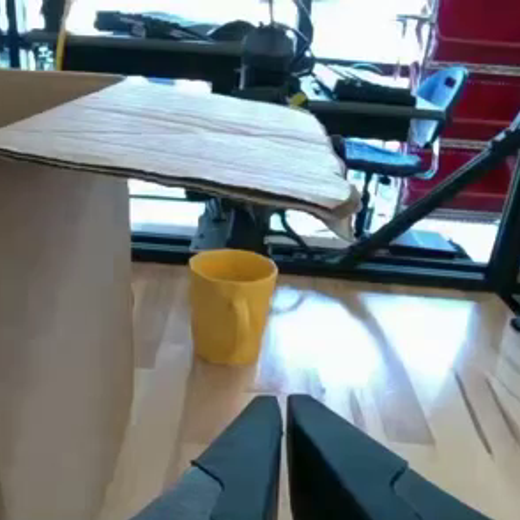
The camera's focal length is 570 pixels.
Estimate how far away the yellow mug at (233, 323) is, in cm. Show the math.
Actual span ≈ 11.4 cm
Edges: (233, 250), (233, 363)
Span in the image = 363 − 250 = 113 px
Depth = focal length × actual span / span in the image = 570 × 11.4 / 113 = 57.5 cm
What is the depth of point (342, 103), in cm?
103.9
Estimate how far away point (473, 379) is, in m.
0.576
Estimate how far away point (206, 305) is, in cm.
54.4
